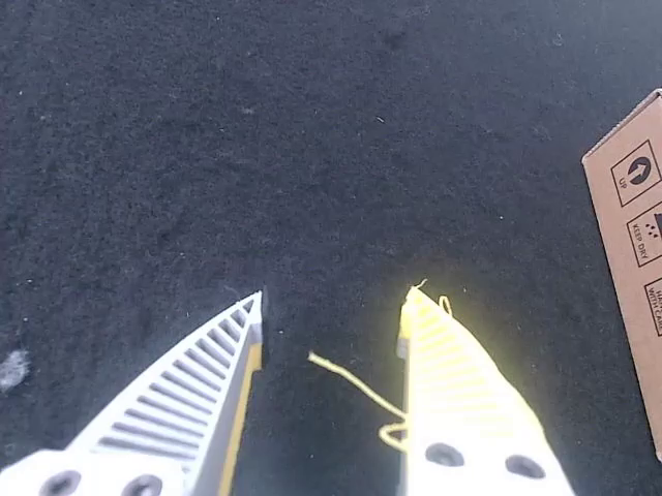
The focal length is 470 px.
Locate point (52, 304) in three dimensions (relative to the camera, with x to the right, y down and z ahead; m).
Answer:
(-0.094, 0.022, 0.166)

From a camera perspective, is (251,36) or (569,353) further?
(251,36)

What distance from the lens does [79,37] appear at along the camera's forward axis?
223 millimetres

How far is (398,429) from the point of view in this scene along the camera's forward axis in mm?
167

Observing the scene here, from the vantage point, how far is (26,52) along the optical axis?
8.39 inches

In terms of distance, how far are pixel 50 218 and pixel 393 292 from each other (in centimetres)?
13.8

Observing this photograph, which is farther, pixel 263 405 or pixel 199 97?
pixel 199 97

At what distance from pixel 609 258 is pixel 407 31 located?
163 mm

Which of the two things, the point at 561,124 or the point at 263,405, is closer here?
the point at 263,405

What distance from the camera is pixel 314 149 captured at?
0.220 metres

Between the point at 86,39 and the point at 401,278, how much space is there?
185mm

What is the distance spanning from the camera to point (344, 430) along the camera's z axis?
0.167 meters

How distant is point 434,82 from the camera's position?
25.7cm

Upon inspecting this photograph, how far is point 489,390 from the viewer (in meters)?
0.095

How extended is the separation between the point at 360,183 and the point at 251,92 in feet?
0.229

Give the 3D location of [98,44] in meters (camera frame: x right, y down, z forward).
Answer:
(-0.104, -0.093, 0.223)

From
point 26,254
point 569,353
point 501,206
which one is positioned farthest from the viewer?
point 501,206

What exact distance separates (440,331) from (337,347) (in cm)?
6.9

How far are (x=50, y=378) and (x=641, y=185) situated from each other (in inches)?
9.70

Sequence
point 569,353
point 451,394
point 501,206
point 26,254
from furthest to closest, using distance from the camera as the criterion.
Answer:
1. point 501,206
2. point 569,353
3. point 26,254
4. point 451,394

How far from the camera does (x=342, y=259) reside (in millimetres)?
197

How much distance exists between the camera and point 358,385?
175 millimetres

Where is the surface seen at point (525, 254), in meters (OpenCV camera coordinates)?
(0.095, 0.006, 0.217)
